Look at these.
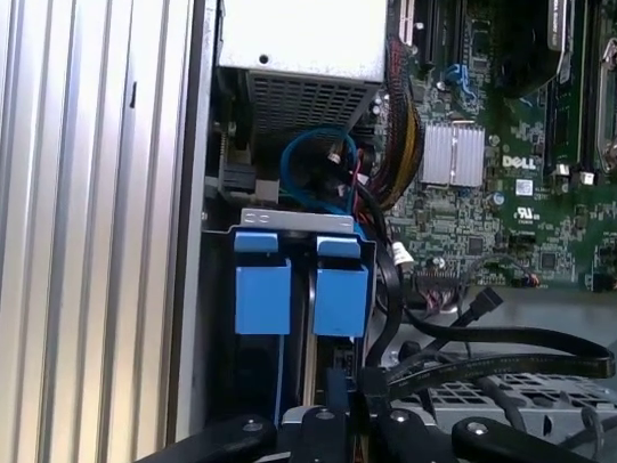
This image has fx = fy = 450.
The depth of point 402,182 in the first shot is 253 mm.
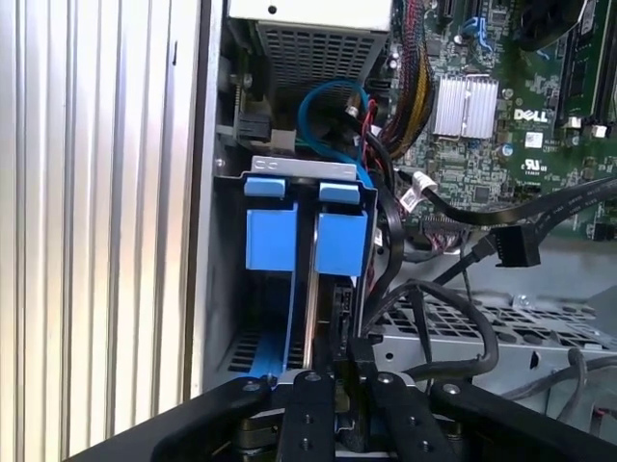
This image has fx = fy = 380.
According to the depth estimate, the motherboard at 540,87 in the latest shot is 287 mm from the camera.
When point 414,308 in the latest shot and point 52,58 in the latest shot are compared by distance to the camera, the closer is point 414,308 in the latest shot.
